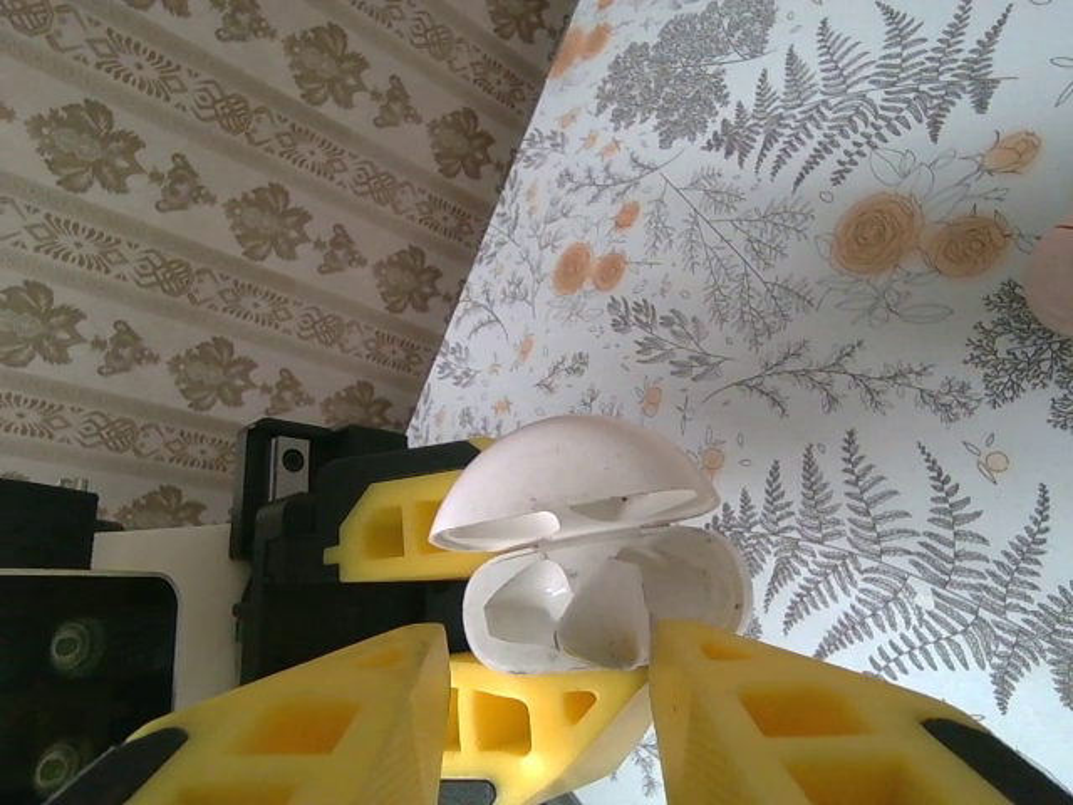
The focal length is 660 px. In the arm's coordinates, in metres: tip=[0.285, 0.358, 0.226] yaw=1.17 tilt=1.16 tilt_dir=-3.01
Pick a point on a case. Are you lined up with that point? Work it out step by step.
Case: at (582, 498)
Going straight down, the gripper lands at: (572, 653)
Error right in the image: about 0.009 m
Error up in the image: about 0.019 m
Image right, in the arm's axes = (cos(yaw), sin(yaw)) = (cos(1.17), sin(1.17)) = (0.390, 0.921)
Image up, in the arm's axes = (-sin(yaw), cos(yaw)) = (-0.921, 0.390)
Move = error right * image right + error up * image up = 0.009 * (0.390, 0.921) + 0.019 * (-0.921, 0.390) = (-0.014, 0.016) m
Goal = tip + move = (0.285, 0.358) + (-0.014, 0.016) = (0.271, 0.374) m
Distance to move = sqrt((-0.014)^2 + 0.016^2) = 0.021 m
Lined up (within 0.02 m)? 0.021 >= 0.02, so no
